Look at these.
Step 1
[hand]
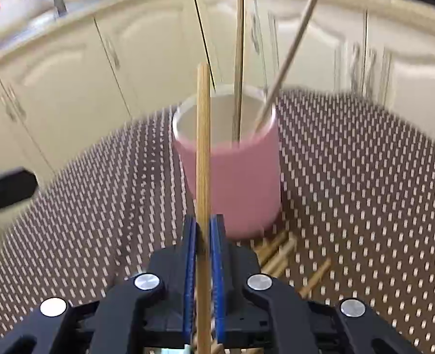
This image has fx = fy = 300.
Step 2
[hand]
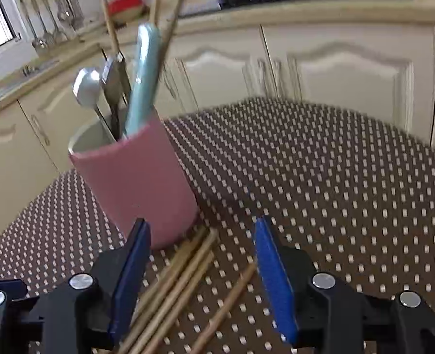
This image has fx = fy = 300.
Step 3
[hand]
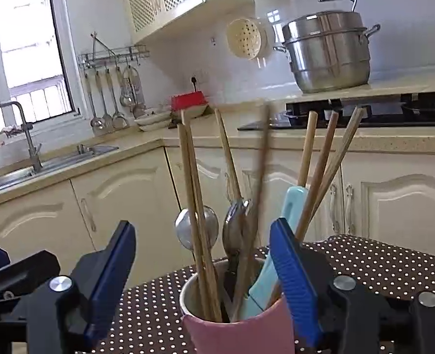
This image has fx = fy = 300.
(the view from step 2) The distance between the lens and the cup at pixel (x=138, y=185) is 22.7 cm.
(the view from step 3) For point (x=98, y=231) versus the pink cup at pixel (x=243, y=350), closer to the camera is the pink cup at pixel (x=243, y=350).
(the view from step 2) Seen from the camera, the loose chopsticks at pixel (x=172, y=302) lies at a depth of 21.1 cm.
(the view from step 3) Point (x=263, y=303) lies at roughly 20.0 cm from the camera.
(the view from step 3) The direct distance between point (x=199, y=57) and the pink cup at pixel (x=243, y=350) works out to 181.7 cm.
